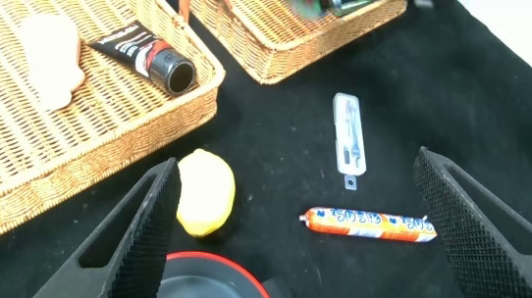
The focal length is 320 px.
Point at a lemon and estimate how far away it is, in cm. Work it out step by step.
Location: (206, 199)
Edge pixels: (204, 236), (208, 152)
Span in pixels = √((208 − 204)² + (236 − 152)²) = 84 px
Real span ≈ 8.1 cm
Depth = focal length × real span ÷ span in pixels = 320 × 8.1 ÷ 84 = 30.9 cm
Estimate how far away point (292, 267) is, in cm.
34.1
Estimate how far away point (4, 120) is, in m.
0.32
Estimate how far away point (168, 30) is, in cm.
38.4
